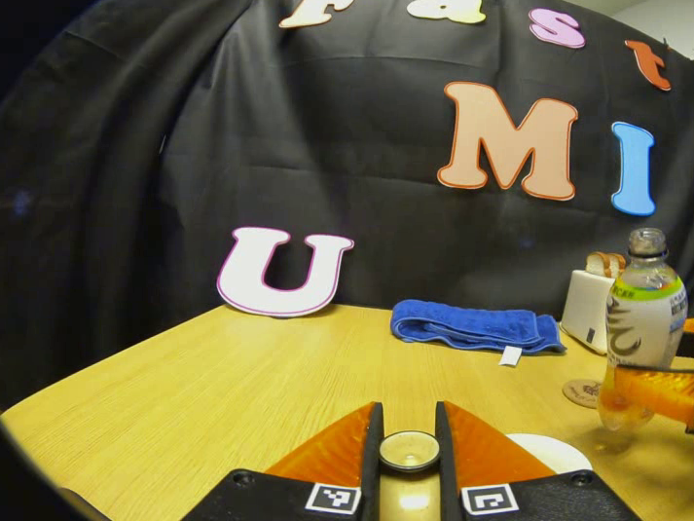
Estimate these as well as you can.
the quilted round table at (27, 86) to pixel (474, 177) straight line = not in view
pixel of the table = (227, 390)
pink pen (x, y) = not in the image
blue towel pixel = (471, 327)
